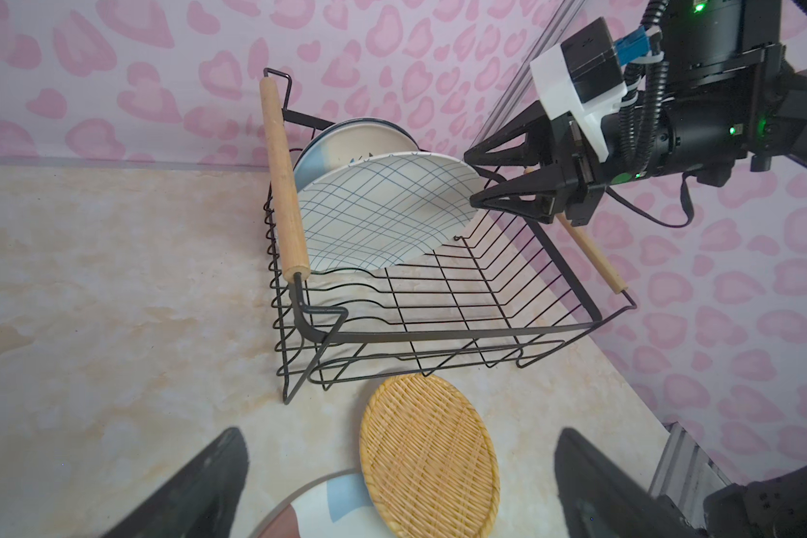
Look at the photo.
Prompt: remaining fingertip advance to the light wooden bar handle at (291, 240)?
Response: Looks like 13.9 cm.

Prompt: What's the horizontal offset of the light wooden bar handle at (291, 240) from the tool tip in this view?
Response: 6.7 cm to the left.

